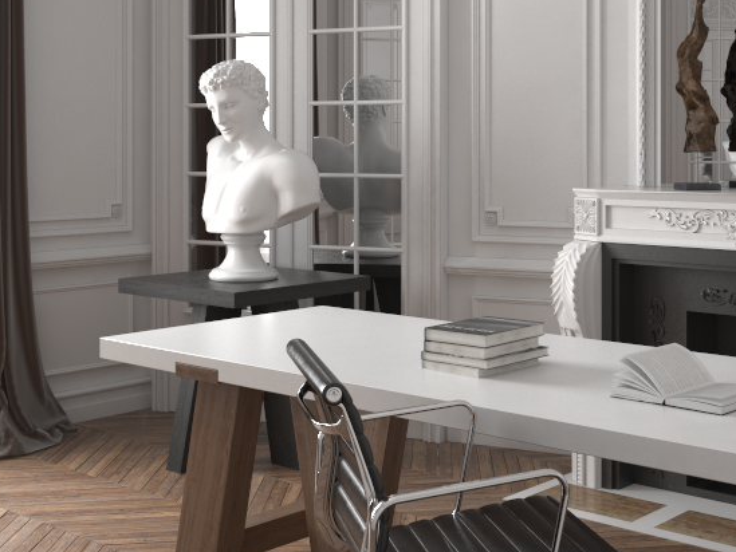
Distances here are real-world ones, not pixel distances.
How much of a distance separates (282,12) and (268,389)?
2.88 meters

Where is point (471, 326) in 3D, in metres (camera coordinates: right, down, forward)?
(0.26, 0.13, 3.01)

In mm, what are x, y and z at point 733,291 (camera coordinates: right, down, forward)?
(1327, 58, 4250)

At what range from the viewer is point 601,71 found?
4861 millimetres

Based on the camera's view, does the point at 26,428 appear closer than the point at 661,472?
No

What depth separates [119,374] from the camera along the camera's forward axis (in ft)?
19.7

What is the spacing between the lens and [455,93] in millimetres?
5193

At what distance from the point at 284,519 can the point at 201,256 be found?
96.1 inches

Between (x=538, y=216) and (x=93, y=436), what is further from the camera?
(x=93, y=436)

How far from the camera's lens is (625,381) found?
8.65ft

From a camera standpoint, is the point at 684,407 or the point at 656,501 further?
the point at 656,501

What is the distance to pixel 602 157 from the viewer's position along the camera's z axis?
4905 mm

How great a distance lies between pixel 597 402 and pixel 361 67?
304 centimetres

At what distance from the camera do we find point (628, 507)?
171 inches

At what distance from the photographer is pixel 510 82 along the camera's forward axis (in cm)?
507

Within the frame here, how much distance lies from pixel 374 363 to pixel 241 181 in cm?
197

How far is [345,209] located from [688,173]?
5.27 feet

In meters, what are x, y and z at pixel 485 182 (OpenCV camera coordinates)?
(0.52, -0.41, 5.15)

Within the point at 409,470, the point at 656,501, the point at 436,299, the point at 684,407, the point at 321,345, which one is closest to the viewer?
the point at 684,407

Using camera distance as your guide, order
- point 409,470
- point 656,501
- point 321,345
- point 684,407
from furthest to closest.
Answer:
point 409,470, point 656,501, point 321,345, point 684,407

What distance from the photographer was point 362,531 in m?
2.17

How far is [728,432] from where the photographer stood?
2.32 m

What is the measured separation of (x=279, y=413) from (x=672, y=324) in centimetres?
164
